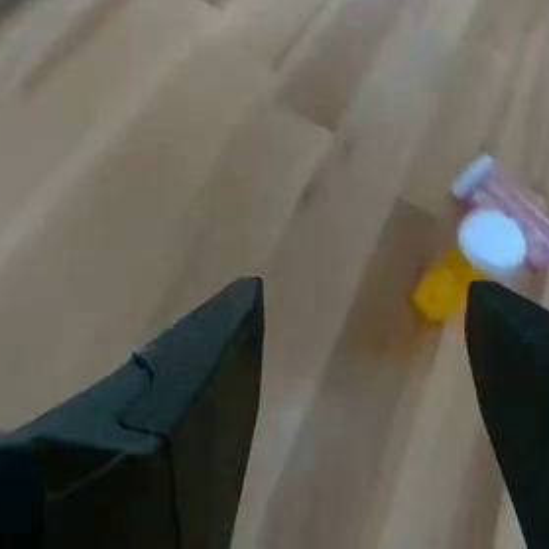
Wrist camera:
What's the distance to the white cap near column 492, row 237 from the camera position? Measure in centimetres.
roughly 25.2 centimetres

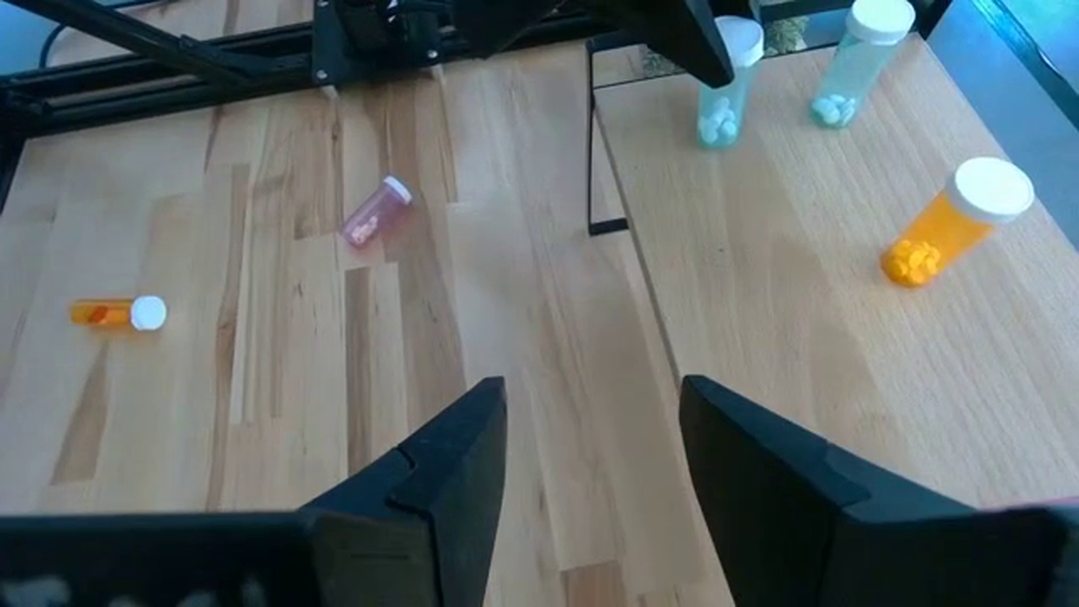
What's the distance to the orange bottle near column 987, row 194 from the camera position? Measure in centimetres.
roughly 19.7 centimetres

